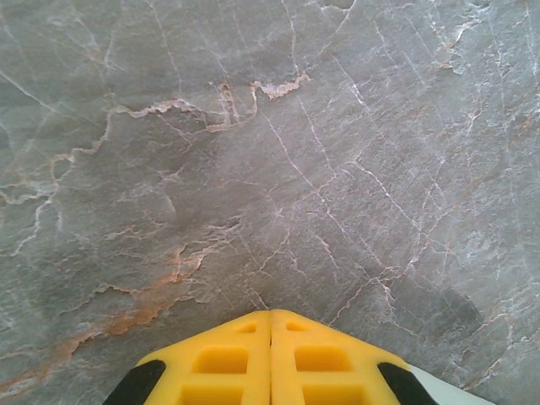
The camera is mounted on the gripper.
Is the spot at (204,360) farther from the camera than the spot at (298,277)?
Nope.
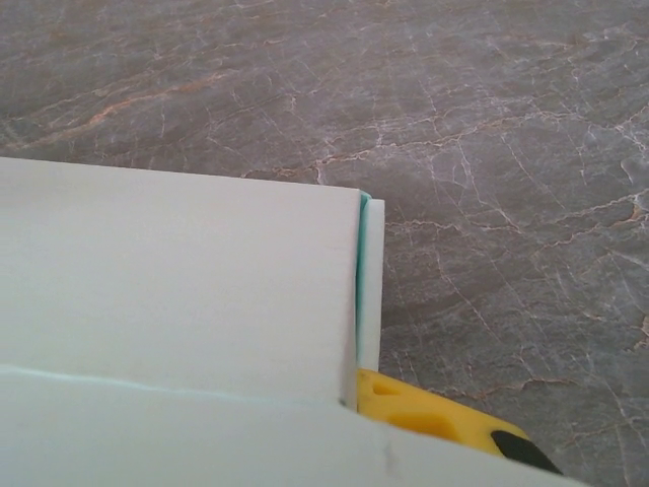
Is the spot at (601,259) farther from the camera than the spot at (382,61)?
Nope.
